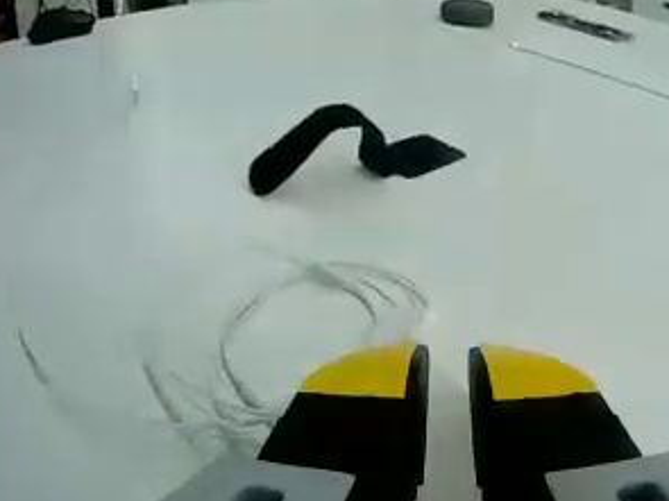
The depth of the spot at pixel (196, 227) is 0.204 meters.
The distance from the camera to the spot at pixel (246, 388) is 0.140 meters.
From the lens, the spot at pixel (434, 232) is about 0.200 meters away.
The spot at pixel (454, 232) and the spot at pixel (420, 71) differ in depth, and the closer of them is the spot at pixel (454, 232).
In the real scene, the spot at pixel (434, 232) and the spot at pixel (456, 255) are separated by 0.017 meters, point to point.
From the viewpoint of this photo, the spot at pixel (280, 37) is 0.468 meters away.
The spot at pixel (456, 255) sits 0.188 meters from the camera.
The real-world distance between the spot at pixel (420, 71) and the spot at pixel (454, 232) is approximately 0.232 meters.
